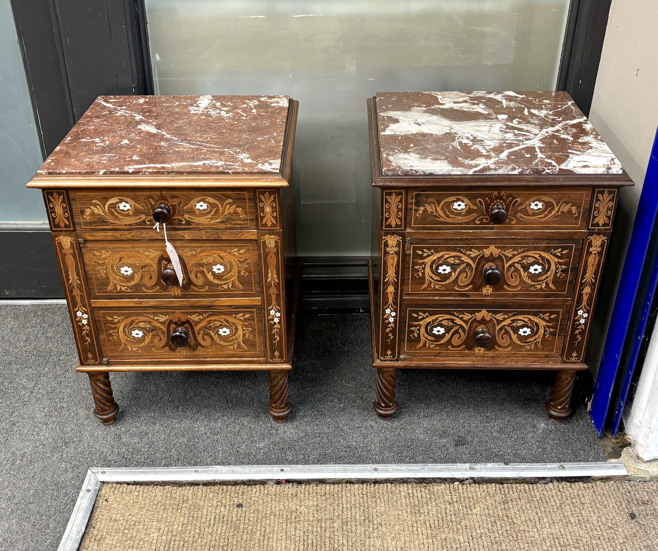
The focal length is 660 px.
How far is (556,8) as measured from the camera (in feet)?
6.44

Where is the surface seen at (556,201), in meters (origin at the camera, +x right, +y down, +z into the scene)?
(0.53, -0.17, 1.52)

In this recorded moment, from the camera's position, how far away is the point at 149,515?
1621 millimetres

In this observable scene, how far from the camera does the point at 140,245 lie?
1585mm

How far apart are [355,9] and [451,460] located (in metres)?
1.34

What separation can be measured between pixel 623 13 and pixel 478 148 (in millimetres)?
620

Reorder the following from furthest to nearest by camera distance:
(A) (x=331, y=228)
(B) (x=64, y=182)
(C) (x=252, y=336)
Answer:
(A) (x=331, y=228), (C) (x=252, y=336), (B) (x=64, y=182)

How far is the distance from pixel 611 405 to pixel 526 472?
0.33 meters

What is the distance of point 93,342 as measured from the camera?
1.73m

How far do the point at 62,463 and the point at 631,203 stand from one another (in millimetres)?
1651

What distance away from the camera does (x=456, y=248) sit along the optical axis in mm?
1591

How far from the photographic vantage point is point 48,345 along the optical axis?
2.19 metres

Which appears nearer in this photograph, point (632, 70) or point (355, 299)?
point (632, 70)

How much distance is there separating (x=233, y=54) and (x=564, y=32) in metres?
1.01

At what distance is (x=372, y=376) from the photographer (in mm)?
2068

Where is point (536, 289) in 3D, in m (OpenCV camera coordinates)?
(0.52, 0.04, 1.65)

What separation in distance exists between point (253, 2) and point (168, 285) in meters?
0.92

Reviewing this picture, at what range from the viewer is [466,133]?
5.40 feet

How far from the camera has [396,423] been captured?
6.19 feet

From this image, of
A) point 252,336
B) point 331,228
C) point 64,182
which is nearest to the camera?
point 64,182

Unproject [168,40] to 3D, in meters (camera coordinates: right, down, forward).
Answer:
(-0.49, -0.72, 2.01)

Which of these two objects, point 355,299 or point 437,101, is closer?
point 437,101

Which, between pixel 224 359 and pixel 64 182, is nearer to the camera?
pixel 64 182
